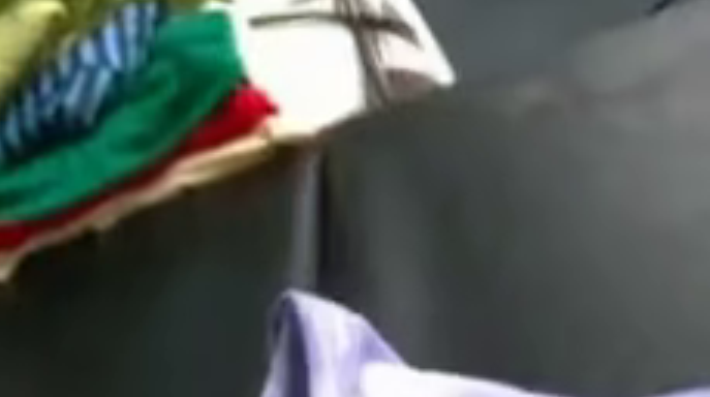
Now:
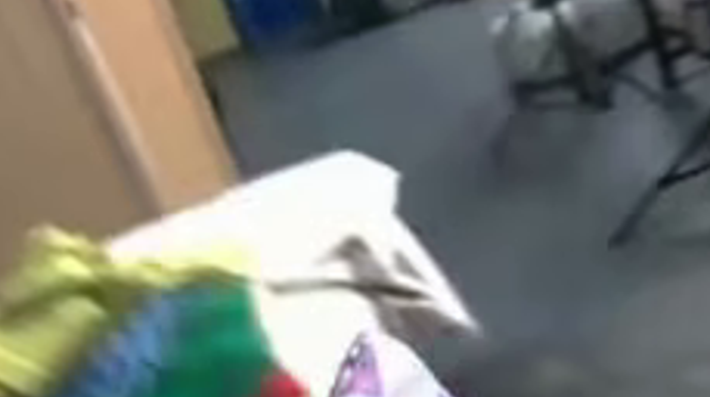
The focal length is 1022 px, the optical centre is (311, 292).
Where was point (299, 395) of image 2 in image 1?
[269, 111]
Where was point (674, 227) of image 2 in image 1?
hidden
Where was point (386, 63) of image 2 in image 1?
out of view
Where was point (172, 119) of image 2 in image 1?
out of view
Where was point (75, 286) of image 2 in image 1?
out of view
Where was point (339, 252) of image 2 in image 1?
out of view
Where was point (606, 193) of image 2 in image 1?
out of view
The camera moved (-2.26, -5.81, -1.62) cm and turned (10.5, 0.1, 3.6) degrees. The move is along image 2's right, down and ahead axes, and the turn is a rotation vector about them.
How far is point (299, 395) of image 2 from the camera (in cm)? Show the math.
Match in image 1: (269, 111)
Lens distortion: small
Corrected for the turn = (269, 111) rotated by (-10.5, -0.1, -3.6) degrees = (263, 303)
Shift in y = 303 - 395 = -92 px
Pixels from centre = 303 - 292 = 11 px
Depth = (focal length * move down - pixels from centre * move ahead) / shift = (1022 * (-5.81) - 11 * (-1.62)) / (-92) = (-5937.82 - (-17.82)) / (-92) = -5920 / (-92) = 64.3 cm
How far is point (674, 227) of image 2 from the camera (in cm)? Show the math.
Match in image 1: hidden, so can't triangulate
Depth by eye: about 236.9 cm
